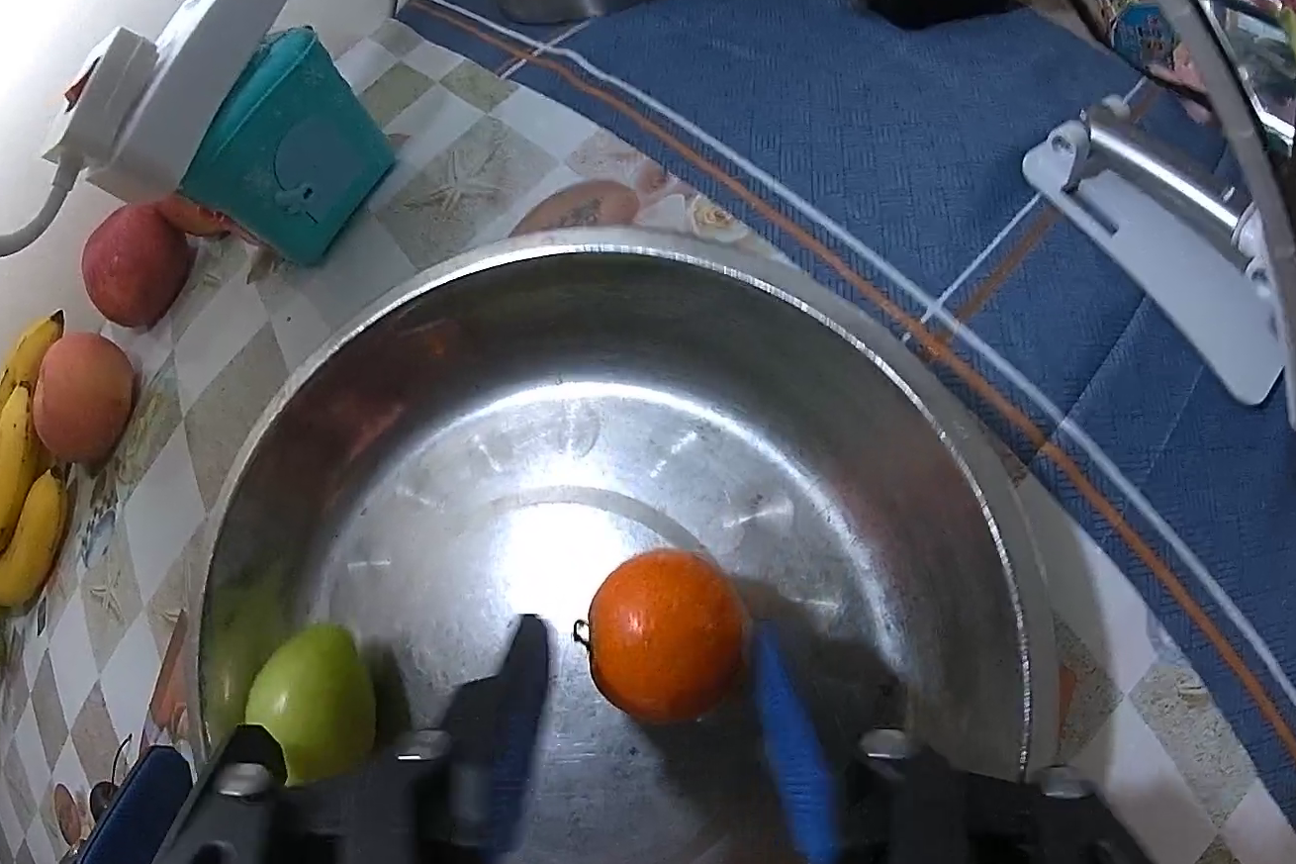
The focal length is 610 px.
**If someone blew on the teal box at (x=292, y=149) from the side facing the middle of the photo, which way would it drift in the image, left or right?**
left

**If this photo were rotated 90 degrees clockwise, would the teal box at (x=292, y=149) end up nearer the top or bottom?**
top

